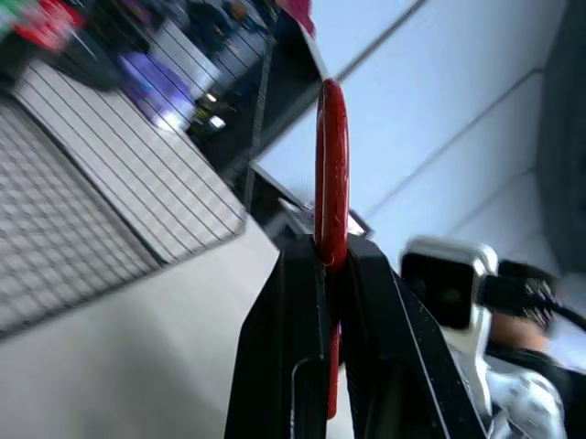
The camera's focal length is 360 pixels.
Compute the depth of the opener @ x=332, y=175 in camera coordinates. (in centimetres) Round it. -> 7 centimetres.
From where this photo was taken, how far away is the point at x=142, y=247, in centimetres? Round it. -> 30 centimetres.
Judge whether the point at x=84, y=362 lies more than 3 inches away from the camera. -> Yes.
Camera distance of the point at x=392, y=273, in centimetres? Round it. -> 7 centimetres.
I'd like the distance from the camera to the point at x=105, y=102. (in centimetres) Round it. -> 49 centimetres.
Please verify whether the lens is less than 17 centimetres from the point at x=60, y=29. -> No.
